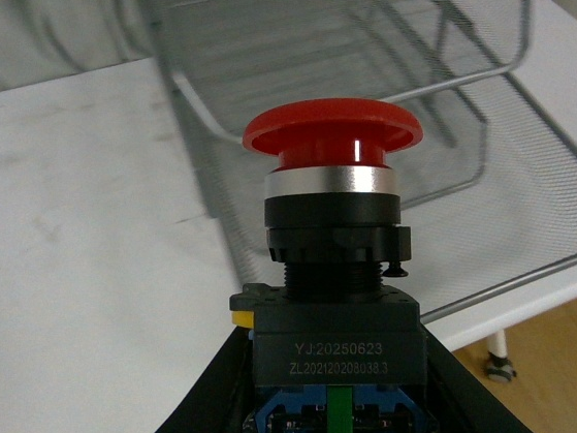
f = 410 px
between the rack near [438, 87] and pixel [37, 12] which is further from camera Pixel [37, 12]
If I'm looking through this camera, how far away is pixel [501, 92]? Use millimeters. 325 mm
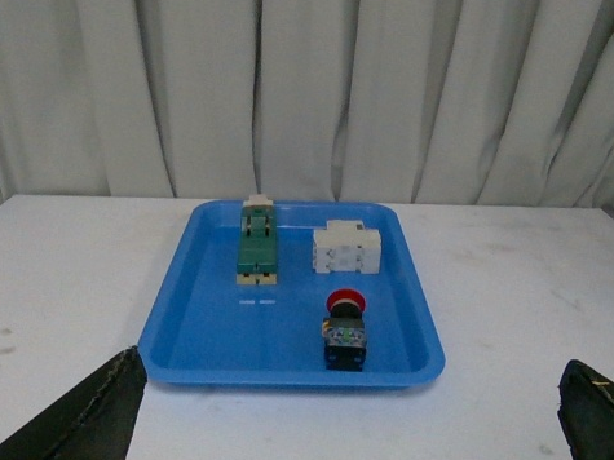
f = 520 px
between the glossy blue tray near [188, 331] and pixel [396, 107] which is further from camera Pixel [396, 107]
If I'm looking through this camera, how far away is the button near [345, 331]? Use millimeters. 461 mm
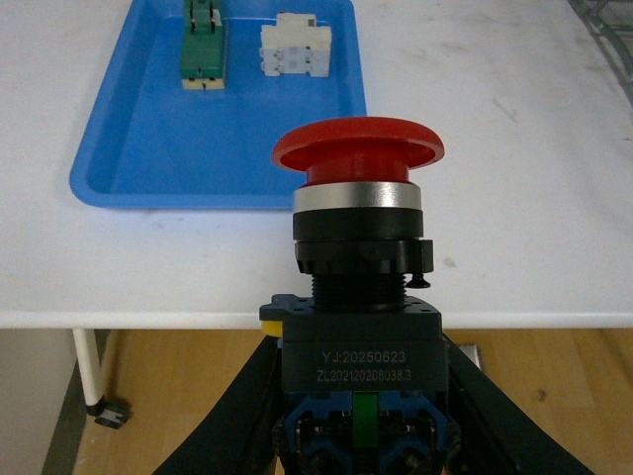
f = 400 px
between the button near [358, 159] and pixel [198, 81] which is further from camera Pixel [198, 81]
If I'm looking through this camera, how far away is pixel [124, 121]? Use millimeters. 396 mm
